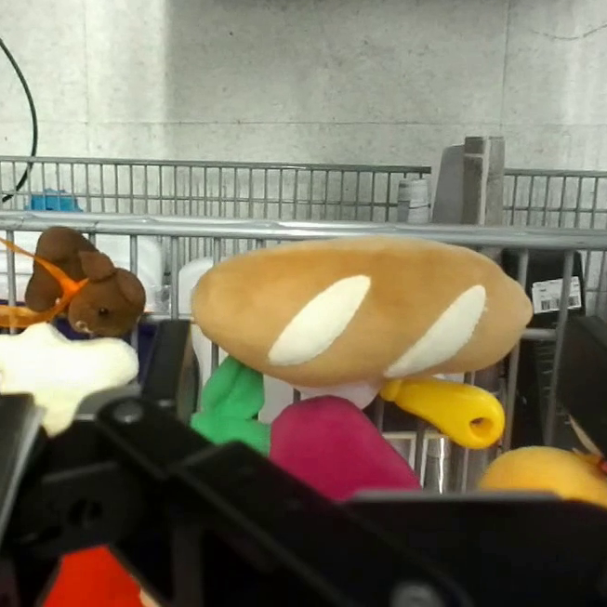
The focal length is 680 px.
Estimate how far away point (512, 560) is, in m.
0.09
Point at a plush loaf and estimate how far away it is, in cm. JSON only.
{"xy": [361, 309], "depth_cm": 26.3}
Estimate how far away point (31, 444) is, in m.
0.11
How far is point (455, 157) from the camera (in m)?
0.86
